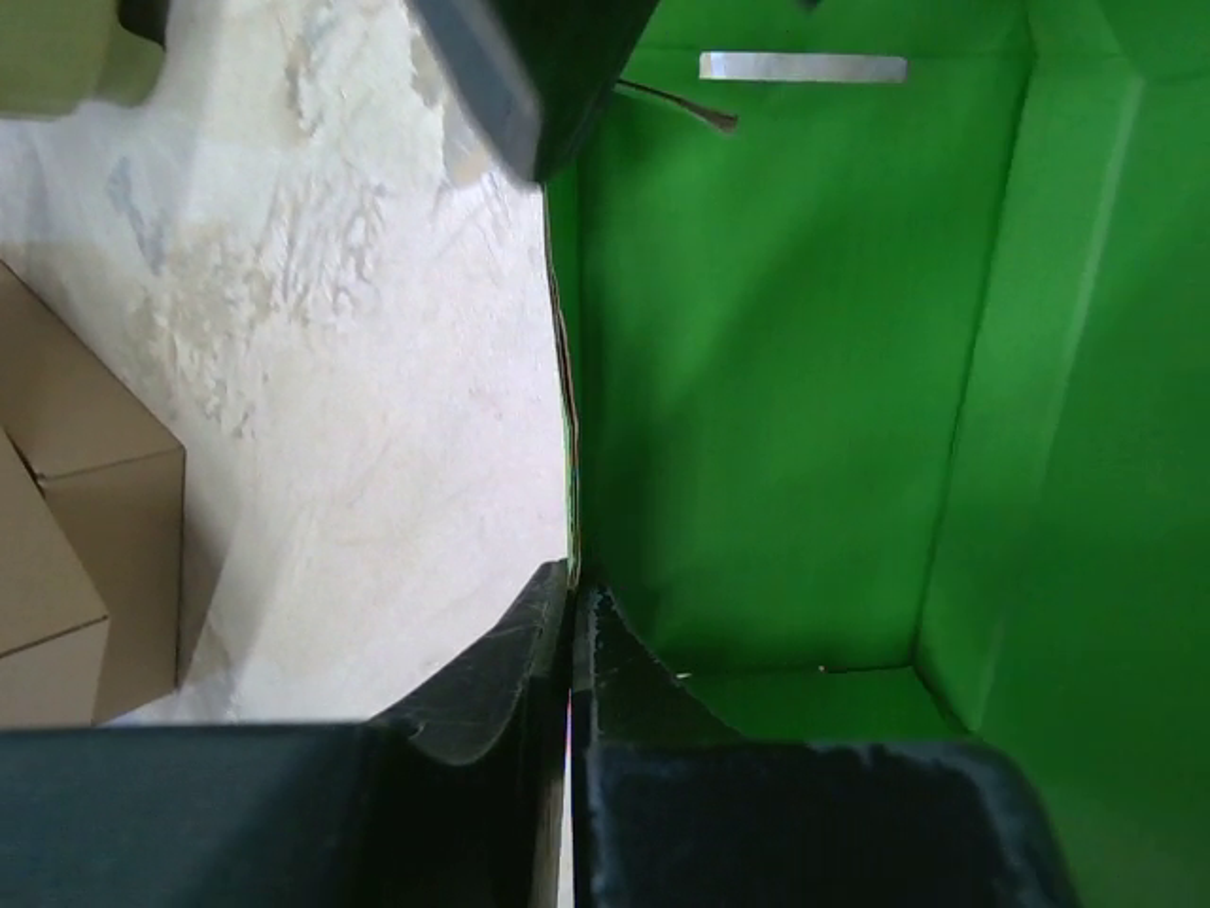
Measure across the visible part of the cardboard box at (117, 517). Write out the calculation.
Physical size ≈ 23.1 cm
Edges: (52, 314), (172, 687)
Size in pixels = √((172 − 52)² + (687 − 314)²) = 392 px
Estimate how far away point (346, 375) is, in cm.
27.1
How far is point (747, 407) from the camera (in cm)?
14.1
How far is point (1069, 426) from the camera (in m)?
0.122
